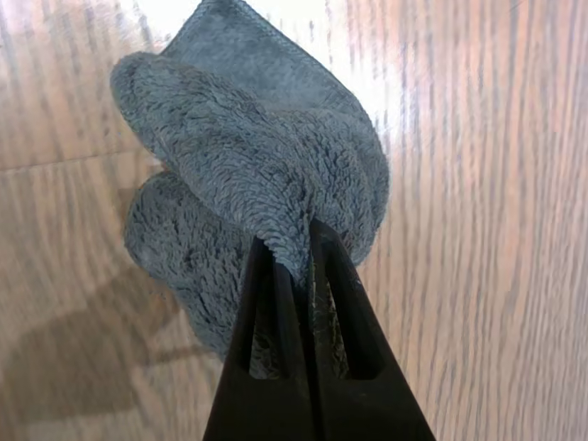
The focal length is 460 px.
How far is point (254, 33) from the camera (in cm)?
20.5
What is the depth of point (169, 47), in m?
0.208
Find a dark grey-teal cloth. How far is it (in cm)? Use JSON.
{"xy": [254, 126], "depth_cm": 15.6}
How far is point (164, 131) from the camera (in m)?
0.170
